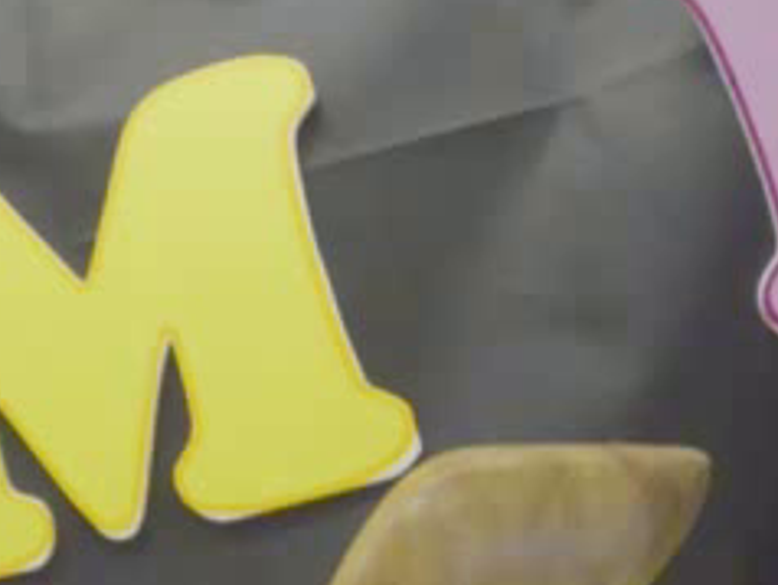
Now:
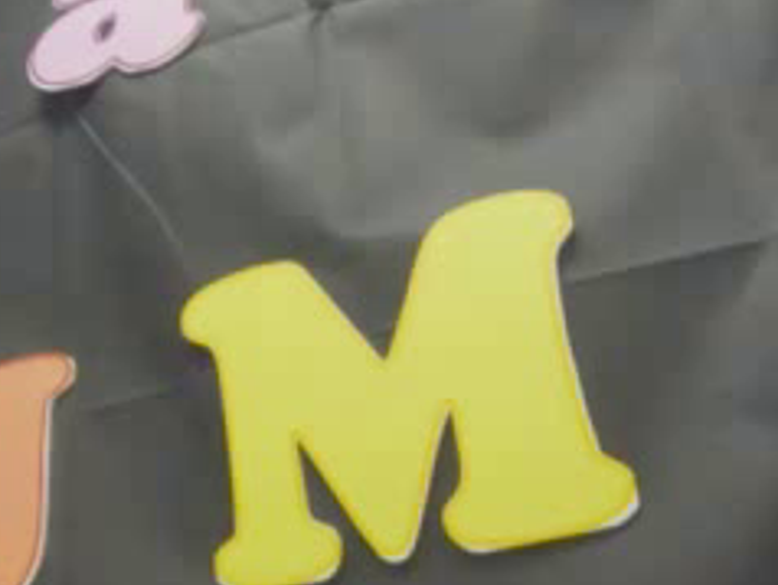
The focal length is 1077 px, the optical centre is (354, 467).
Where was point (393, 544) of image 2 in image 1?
[116, 515]
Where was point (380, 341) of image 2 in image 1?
[77, 257]
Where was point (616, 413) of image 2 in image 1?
[383, 331]
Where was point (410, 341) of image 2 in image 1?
[114, 254]
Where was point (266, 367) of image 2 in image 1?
out of view
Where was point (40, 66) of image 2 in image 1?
out of view
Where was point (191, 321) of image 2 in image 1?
out of view
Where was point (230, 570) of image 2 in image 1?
out of view
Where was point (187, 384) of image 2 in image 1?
out of view
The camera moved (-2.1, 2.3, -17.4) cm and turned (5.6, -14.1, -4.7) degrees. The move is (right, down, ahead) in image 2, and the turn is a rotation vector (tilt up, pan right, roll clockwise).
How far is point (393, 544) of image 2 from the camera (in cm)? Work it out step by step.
Match in image 1: (116, 515)
Lens distortion: too large to triangulate
Depth ~ 82.1 cm
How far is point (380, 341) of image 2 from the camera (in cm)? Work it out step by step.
Match in image 1: (77, 257)
Lens distortion: too large to triangulate
Depth ~ 86.1 cm
